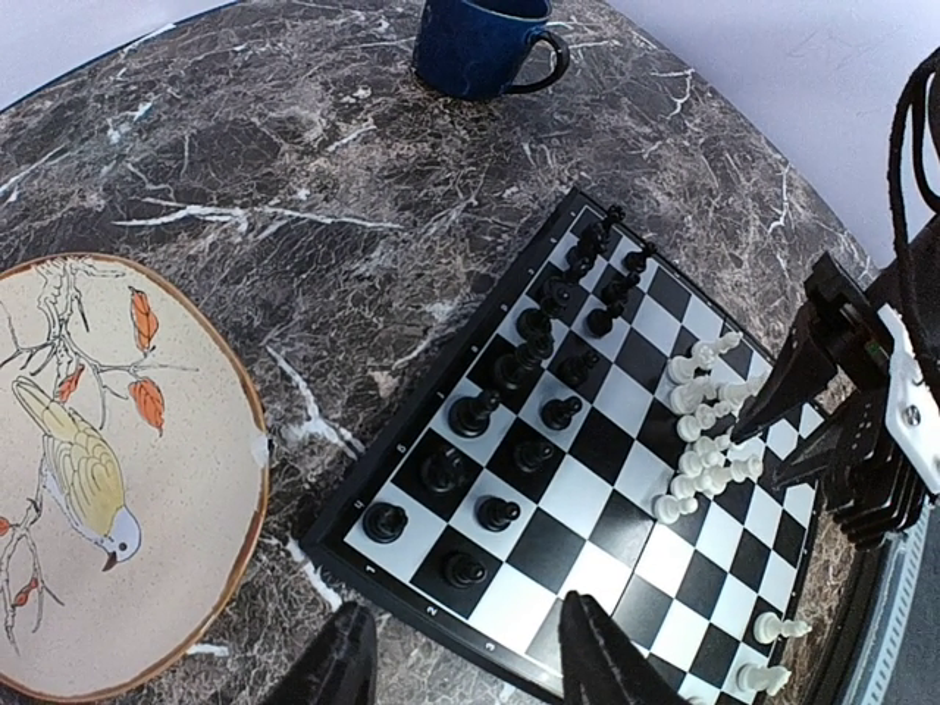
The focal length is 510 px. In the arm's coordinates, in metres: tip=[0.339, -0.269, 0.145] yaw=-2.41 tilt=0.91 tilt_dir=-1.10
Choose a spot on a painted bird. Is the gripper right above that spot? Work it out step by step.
Painted bird: at (88, 479)
Spot straight below the gripper: (380, 600)
Offset right in the image ≈ -0.134 m
Offset up in the image ≈ 0.037 m
Image right, in the arm's axes = (cos(yaw), sin(yaw)) = (cos(-2.41), sin(-2.41)) = (-0.744, -0.668)
Image up, in the arm's axes = (-sin(yaw), cos(yaw)) = (0.668, -0.744)
Move = offset right × image right + offset up × image up = -0.134 × (-0.744, -0.668) + 0.037 × (0.668, -0.744) = (0.124, 0.062) m
New position = tip + move = (0.339, -0.269) + (0.124, 0.062) = (0.463, -0.207) m
Length of the move = √(0.124² + 0.062²) = 0.139 m
Lined up (within 0.02 m)? 0.139 ≥ 0.02, so no
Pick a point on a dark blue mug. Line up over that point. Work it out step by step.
Dark blue mug: at (478, 44)
Spot straight below the gripper: (380, 600)
Offset right in the image ≈ 0.036 m
Offset up in the image ≈ 0.335 m
Image right, in the arm's axes = (cos(yaw), sin(yaw)) = (cos(-2.41), sin(-2.41)) = (-0.744, -0.668)
Image up, in the arm's axes = (-sin(yaw), cos(yaw)) = (0.668, -0.744)
Move = offset right × image right + offset up × image up = 0.036 × (-0.744, -0.668) + 0.335 × (0.668, -0.744) = (0.197, -0.273) m
New position = tip + move = (0.339, -0.269) + (0.197, -0.273) = (0.536, -0.542) m
Length of the move = √(0.197² + (-0.273)²) = 0.337 m
Lined up before the move (within 0.02 m)? 0.337 ≥ 0.02, so no
